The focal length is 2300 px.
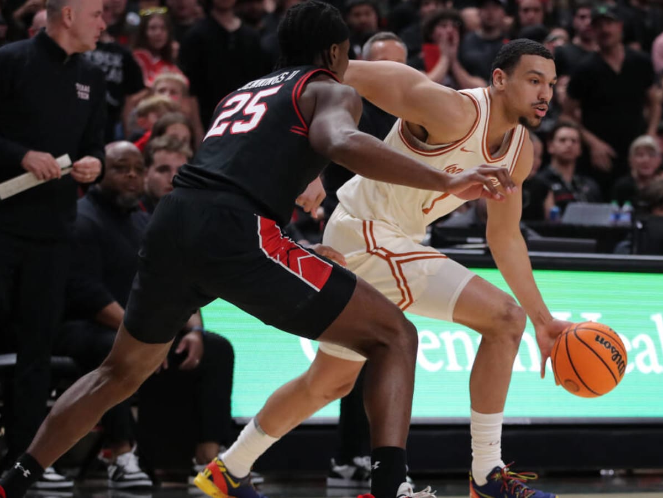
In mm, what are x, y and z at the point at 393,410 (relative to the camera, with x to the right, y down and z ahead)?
(236, 613, 8701)

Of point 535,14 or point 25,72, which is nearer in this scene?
point 25,72

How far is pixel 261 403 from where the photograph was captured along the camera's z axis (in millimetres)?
13990

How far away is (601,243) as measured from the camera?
58.8 feet

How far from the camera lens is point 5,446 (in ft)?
46.8

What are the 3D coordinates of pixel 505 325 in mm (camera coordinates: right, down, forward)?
(763, 336, 10078)

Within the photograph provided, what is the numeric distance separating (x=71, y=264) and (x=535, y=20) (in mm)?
13739

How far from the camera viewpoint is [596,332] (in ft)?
34.7

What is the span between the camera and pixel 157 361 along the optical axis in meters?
9.18

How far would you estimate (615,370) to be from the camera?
1040cm

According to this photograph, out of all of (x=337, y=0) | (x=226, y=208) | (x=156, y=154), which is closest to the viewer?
(x=226, y=208)

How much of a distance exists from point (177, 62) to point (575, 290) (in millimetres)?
8376

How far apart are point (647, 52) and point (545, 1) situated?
166 cm

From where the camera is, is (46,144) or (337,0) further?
(337,0)

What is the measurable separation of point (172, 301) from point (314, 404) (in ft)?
6.60

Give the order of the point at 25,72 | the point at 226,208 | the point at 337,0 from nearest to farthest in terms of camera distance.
the point at 226,208 → the point at 25,72 → the point at 337,0

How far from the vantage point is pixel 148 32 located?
21.5m

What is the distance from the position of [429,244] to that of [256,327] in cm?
221

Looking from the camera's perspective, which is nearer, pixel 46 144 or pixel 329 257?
pixel 329 257

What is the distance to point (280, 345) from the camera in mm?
14153

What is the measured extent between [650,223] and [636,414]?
262 centimetres

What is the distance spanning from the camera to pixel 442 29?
74.0 feet

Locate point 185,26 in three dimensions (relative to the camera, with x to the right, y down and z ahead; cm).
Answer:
(-151, -229, 2377)
